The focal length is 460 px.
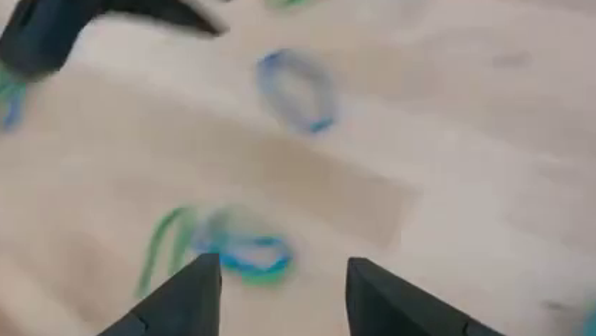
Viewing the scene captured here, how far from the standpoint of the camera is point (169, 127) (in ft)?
1.246

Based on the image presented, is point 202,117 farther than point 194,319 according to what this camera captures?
Yes

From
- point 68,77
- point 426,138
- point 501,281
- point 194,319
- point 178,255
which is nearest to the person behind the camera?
point 194,319

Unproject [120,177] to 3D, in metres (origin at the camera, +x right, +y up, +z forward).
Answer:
(-0.153, -0.008, 0.380)

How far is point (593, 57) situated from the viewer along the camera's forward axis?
0.304 metres

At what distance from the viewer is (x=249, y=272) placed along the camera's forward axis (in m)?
0.323

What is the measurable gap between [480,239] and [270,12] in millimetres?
235

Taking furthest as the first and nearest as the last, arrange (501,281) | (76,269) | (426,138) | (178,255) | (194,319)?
(76,269) > (178,255) > (426,138) > (501,281) > (194,319)

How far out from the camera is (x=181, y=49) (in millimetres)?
400

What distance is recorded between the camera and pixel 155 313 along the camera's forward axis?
0.069 metres

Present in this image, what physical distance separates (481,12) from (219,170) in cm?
21.3

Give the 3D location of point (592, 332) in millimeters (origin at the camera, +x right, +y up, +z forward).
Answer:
(155, -87, 258)

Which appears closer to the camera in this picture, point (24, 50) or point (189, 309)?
point (189, 309)

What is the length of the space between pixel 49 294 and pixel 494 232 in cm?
34.5

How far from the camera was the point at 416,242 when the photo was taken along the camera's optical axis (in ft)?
0.980

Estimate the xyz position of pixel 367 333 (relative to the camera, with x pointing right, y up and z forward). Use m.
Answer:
(0.014, -0.033, 0.091)

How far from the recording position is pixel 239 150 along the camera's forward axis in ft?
1.162

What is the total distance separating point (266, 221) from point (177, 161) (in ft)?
0.310

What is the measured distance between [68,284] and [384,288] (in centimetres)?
35.4

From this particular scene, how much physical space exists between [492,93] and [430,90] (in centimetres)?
3.8

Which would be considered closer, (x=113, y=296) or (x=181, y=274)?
(x=181, y=274)

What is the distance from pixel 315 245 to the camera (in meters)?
0.316

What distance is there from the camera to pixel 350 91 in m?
0.342
